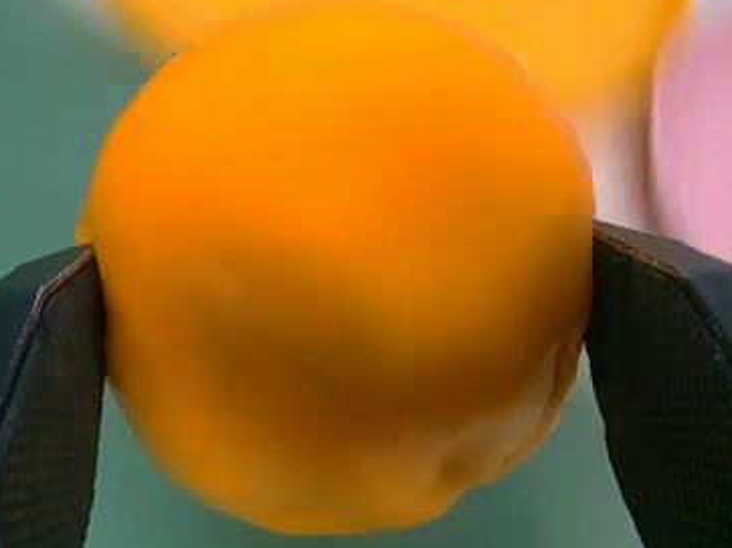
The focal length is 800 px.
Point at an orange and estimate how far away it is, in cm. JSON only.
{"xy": [338, 219], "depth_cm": 8.1}
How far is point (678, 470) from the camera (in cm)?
7.3
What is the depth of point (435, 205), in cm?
8.2
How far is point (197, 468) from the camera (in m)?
0.090
